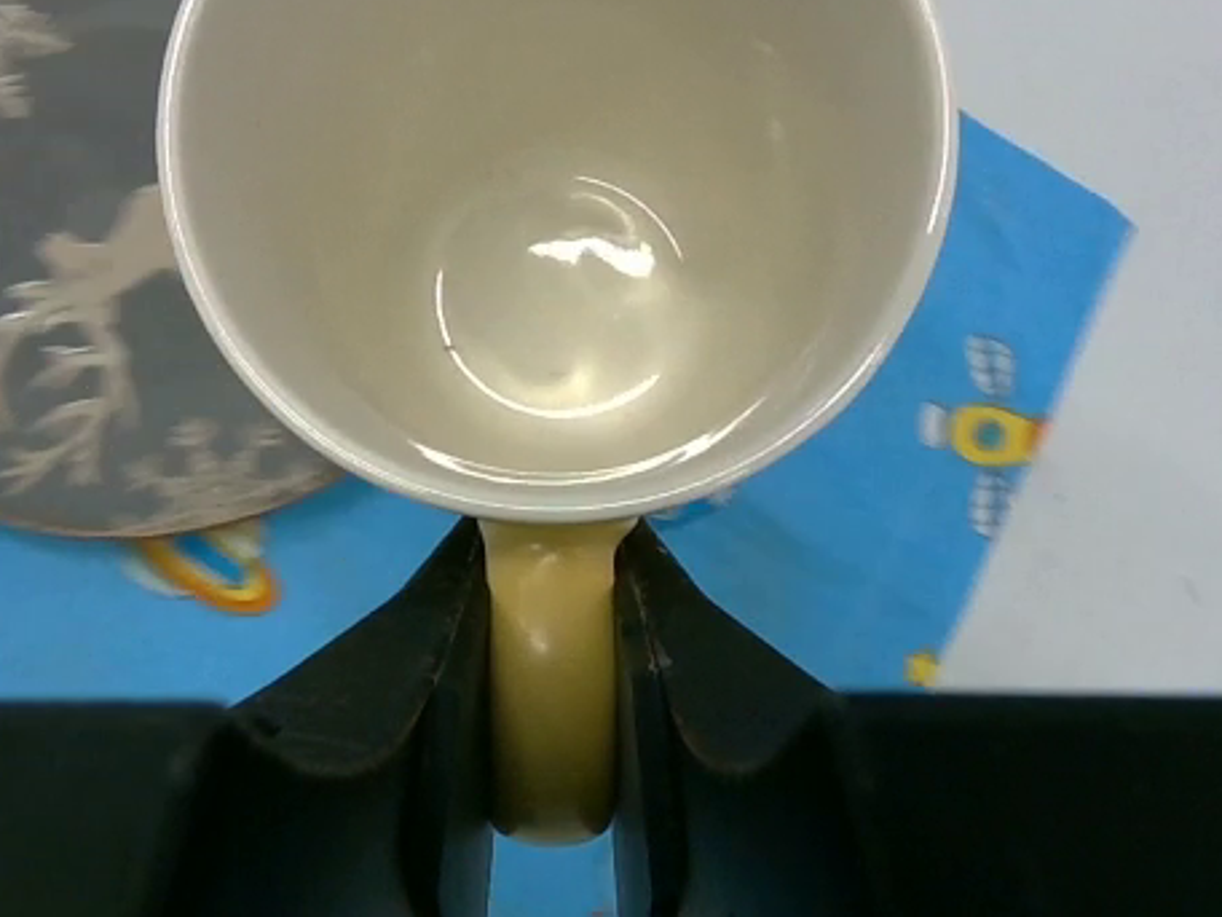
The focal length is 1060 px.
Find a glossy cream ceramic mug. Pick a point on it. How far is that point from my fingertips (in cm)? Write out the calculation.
Where the fingertips would meet: pixel (551, 530), depth ≈ 14.9 cm
Glossy cream ceramic mug: pixel (561, 146), depth ≈ 15.0 cm
Forward = object depth − fingertip depth = 15.0 − 14.9 = 0.1 cm
Right of the fingertips ≈ 0.1 cm
Down from the fingertips ≈ -5.4 cm
Total distance = √(forward² + right² + down²) = √(0.1² + 0.1² + (-5.4)²) = 5.4 cm
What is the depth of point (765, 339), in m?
0.13
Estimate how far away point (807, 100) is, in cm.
12.4
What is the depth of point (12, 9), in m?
0.31
